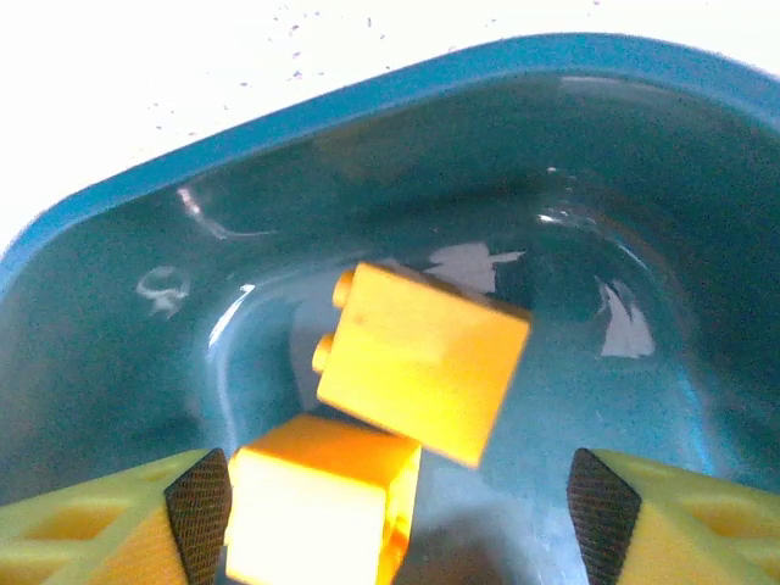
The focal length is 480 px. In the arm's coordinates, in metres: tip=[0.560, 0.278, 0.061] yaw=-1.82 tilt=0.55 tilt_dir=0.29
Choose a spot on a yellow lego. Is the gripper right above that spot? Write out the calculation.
Yellow lego: pixel (418, 360)
Where the gripper would land: (411, 460)
Gap right in the image: about 0.002 m
Gap up in the image: about 0.021 m
Image right, in the arm's axes = (cos(yaw), sin(yaw)) = (cos(-1.82), sin(-1.82)) = (-0.247, -0.969)
Image up, in the arm's axes = (-sin(yaw), cos(yaw)) = (0.969, -0.247)
Move = gap right * image right + gap up * image up = 0.002 * (-0.247, -0.969) + 0.021 * (0.969, -0.247) = (0.020, -0.007) m
Goal = tip + move = (0.560, 0.278) + (0.020, -0.007) = (0.580, 0.271) m
Length of the move = sqrt(0.020^2 + (-0.007)^2) = 0.021 m
Lined up (within 0.02 m)? 0.021 >= 0.02, so no
